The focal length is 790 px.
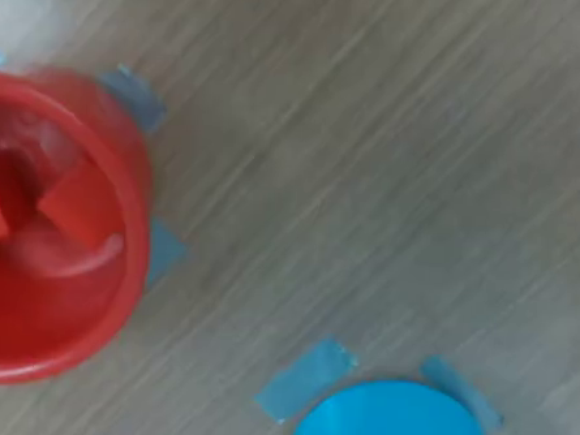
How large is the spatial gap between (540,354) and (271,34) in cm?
16.4

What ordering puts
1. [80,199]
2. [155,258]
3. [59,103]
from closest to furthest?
[59,103] < [80,199] < [155,258]

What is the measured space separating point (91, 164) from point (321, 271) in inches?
3.90

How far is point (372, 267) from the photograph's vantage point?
12.15 inches

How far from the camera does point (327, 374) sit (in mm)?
323

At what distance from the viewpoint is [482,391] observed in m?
0.327

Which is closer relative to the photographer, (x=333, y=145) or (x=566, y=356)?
(x=333, y=145)

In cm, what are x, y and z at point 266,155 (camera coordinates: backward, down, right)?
(-29.3, -2.3, -0.9)

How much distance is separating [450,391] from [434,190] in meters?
0.085

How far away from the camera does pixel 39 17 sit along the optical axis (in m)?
0.276

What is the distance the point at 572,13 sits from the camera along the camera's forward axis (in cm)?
28.2

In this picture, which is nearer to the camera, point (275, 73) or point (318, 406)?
point (275, 73)

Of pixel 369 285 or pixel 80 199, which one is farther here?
pixel 369 285

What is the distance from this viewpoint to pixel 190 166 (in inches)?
11.57

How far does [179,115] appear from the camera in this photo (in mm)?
288

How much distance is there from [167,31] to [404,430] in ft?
0.529

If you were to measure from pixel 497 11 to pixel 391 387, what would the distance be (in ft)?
0.468

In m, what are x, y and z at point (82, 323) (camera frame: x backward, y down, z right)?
(-0.247, 0.034, -0.066)

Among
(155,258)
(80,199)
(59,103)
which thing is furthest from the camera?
(155,258)

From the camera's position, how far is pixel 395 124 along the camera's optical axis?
0.291 meters

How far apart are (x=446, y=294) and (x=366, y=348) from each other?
0.124ft

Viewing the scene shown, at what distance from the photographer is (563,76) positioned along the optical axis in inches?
11.35

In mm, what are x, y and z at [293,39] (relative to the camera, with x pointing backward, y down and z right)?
(-281, -62, 1)
